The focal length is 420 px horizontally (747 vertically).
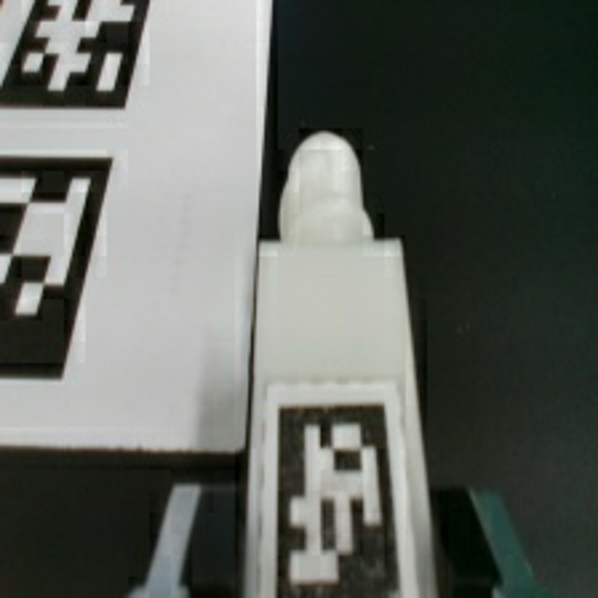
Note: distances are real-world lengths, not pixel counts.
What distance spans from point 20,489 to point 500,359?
0.403ft

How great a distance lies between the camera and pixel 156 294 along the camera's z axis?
0.12 metres

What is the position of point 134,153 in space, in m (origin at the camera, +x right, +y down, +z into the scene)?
(-0.056, -0.027, 0.142)

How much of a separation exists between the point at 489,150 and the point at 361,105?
44 mm

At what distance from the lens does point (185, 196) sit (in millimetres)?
135

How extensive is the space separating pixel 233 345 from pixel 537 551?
0.08 m

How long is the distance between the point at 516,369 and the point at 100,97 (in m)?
0.14

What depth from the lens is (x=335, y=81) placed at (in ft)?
0.51

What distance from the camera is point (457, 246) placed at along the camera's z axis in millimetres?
128

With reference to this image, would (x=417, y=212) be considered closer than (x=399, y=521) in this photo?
No

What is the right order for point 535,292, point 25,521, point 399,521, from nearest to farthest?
point 399,521 → point 25,521 → point 535,292

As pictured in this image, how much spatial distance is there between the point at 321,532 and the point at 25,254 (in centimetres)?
11.1

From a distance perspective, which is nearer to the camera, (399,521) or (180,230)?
(399,521)

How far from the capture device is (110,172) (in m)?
0.14

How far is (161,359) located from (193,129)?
5.2cm

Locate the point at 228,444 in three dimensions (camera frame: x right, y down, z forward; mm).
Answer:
(-19, 21, 105)

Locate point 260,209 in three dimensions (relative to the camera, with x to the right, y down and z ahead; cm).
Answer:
(-1.4, -1.5, 13.3)

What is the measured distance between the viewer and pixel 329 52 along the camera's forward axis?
16.1 cm

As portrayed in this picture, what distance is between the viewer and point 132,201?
134 millimetres

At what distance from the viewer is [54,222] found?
131 mm

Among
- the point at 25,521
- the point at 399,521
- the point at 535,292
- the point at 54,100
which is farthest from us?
the point at 54,100

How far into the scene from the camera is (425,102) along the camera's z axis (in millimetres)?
151

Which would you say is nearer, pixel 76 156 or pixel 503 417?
pixel 503 417
